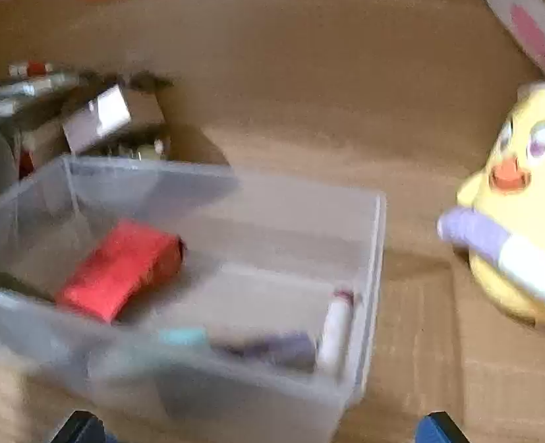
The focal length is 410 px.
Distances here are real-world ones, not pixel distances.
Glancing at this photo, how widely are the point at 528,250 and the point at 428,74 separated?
0.19m

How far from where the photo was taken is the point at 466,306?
0.905ft

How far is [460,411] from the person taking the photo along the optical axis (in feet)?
0.65

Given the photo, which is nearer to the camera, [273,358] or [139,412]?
[139,412]

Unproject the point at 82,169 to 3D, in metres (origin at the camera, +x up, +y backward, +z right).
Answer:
(0.048, -0.309, -0.154)

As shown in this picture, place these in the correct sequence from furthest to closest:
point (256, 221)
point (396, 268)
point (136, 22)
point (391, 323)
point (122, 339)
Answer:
1. point (136, 22)
2. point (396, 268)
3. point (256, 221)
4. point (391, 323)
5. point (122, 339)

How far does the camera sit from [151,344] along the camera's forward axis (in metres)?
0.14

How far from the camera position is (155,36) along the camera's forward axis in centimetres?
36.3

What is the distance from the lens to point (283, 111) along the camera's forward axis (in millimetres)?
375

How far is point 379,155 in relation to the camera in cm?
37.2

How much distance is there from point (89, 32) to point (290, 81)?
0.22m

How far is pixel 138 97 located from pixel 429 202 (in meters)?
0.29

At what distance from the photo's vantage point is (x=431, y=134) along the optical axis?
0.35 metres

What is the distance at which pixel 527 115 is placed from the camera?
0.24m

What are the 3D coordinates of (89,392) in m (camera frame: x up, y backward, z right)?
(-0.089, -0.190, -0.100)

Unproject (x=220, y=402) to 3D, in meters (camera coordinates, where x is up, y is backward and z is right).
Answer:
(-0.073, -0.152, -0.021)

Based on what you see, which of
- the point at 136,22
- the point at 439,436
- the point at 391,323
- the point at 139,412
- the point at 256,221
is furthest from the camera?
the point at 136,22

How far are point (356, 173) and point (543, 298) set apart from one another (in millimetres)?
223

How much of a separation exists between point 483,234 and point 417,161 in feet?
0.49

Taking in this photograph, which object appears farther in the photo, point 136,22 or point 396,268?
point 136,22

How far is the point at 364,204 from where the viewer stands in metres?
0.26

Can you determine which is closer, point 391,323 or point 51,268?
point 391,323

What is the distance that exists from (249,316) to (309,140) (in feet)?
0.63
